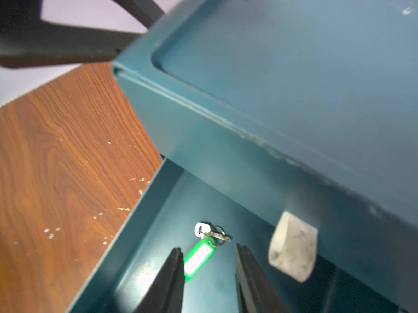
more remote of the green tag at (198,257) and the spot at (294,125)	green tag at (198,257)
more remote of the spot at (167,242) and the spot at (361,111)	spot at (167,242)
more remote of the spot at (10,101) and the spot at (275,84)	spot at (10,101)
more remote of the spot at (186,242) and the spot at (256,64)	spot at (186,242)
